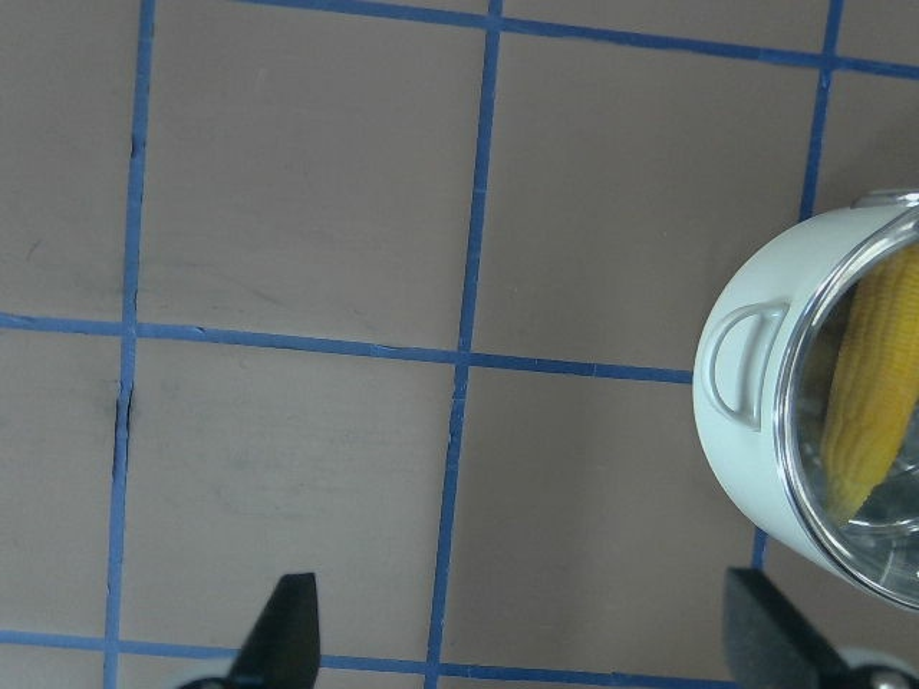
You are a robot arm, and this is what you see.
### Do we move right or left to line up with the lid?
right

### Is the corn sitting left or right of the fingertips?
right

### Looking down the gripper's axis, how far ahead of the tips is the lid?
10.5 inches

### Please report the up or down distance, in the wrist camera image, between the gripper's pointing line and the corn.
up by 0.4 inches

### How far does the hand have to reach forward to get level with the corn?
9.9 inches

